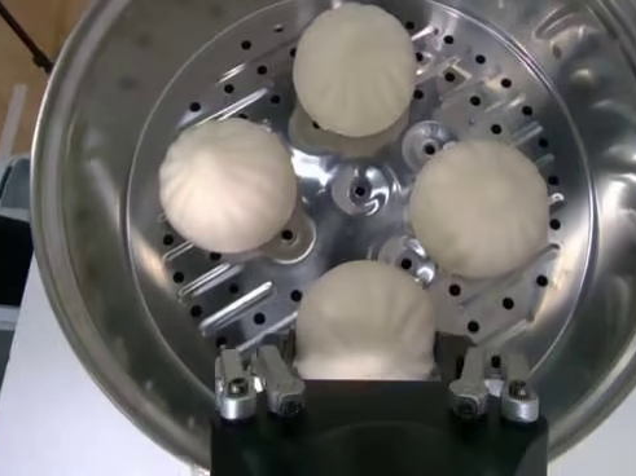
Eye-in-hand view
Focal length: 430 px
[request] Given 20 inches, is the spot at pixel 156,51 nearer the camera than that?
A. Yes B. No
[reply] A
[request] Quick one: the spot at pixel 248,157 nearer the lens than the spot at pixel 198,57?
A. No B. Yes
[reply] B
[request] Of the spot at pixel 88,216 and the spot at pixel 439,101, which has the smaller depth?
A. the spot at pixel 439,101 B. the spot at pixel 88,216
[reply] B
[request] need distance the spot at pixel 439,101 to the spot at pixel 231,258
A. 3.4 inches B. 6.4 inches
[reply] B
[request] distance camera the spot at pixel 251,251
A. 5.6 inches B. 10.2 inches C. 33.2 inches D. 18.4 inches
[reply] B
